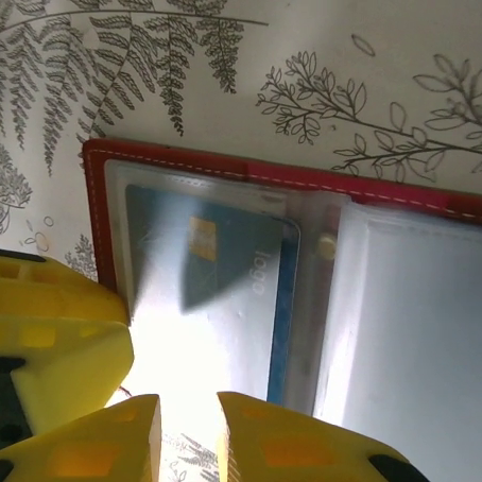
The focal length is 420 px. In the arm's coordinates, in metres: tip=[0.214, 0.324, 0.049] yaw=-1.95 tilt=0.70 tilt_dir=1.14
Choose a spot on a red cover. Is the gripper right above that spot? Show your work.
Red cover: at (469, 207)
Going straight down, the gripper lands at: (265, 342)
Offset right in the image ≈ 0.040 m
Offset up in the image ≈ 0.046 m
Image right, in the arm's axes = (cos(yaw), sin(yaw)) = (cos(-1.95), sin(-1.95)) = (-0.370, -0.929)
Image up, in the arm's axes = (-sin(yaw), cos(yaw)) = (0.929, -0.370)
Move = offset right * image right + offset up * image up = 0.040 * (-0.370, -0.929) + 0.046 * (0.929, -0.370) = (0.028, -0.054) m
New position = tip + move = (0.214, 0.324) + (0.028, -0.054) = (0.242, 0.270) m
Length of the move = sqrt(0.028^2 + (-0.054)^2) = 0.061 m
Lined up (within 0.02 m)? 0.061 >= 0.02, so no
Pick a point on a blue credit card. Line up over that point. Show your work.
Blue credit card: at (214, 264)
Going straight down, the gripper lands at: (265, 342)
Offset right in the image ≈ -0.018 m
Offset up in the image ≈ 0.019 m
Image right, in the arm's axes = (cos(yaw), sin(yaw)) = (cos(-1.95), sin(-1.95)) = (-0.370, -0.929)
Image up, in the arm's axes = (-sin(yaw), cos(yaw)) = (0.929, -0.370)
Move = offset right * image right + offset up * image up = -0.018 * (-0.370, -0.929) + 0.019 * (0.929, -0.370) = (0.024, 0.010) m
New position = tip + move = (0.214, 0.324) + (0.024, 0.010) = (0.238, 0.334) m
Length of the move = sqrt(0.024^2 + 0.010^2) = 0.026 m
Lined up before moving (within 0.02 m)? 0.026 >= 0.02, so no
